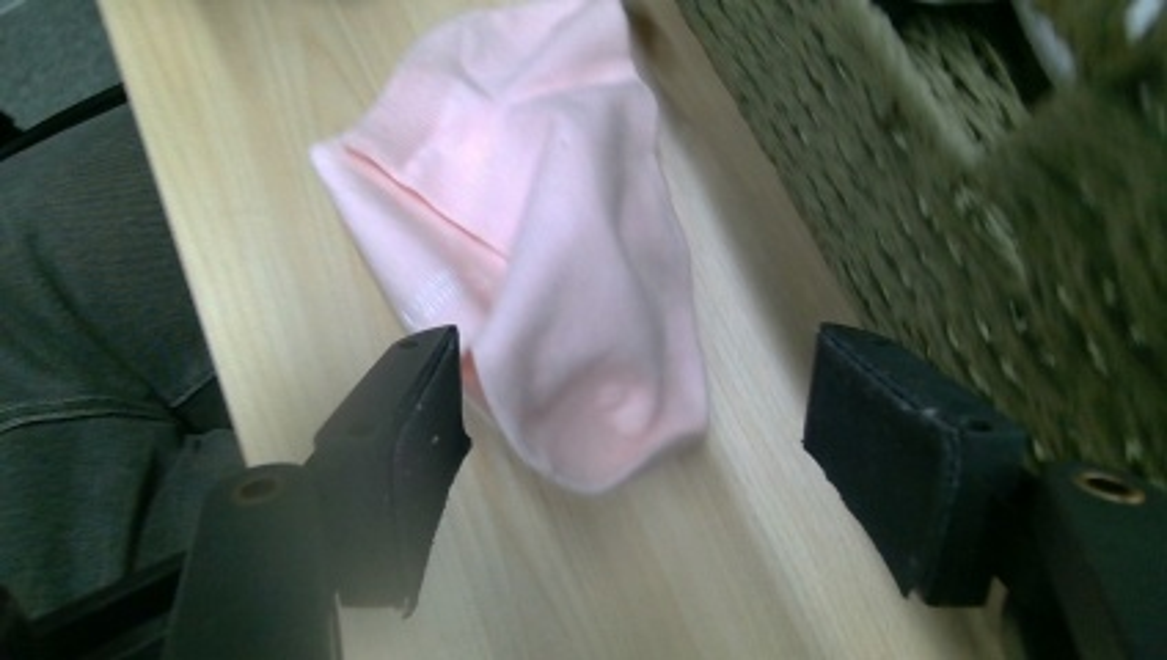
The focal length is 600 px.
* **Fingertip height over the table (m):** 0.070
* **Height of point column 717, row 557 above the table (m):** 0.000
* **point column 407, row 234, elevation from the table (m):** 0.019
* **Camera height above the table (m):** 0.182
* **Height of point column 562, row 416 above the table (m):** 0.015
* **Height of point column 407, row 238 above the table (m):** 0.019
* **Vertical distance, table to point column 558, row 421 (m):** 0.015
